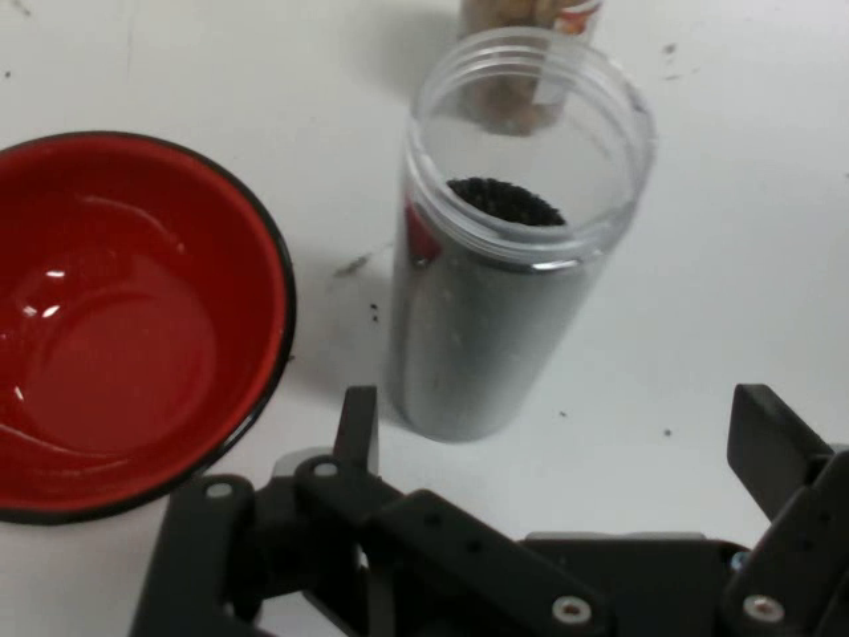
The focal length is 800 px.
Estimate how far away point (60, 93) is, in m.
0.406
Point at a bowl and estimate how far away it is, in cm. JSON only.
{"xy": [149, 284], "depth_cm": 35.5}
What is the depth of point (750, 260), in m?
0.395
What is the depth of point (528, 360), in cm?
26.5
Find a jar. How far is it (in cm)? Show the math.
Location: (487, 288)
Opposite edges: (402, 202), (599, 273)
Size in the image = sqrt((599 - 402)^2 + (273 - 202)^2) = 209 px
True size ≈ 5.7 cm
Depth = focal length * true size / size in the image = 800 * 5.7 / 209 = 21.8 cm
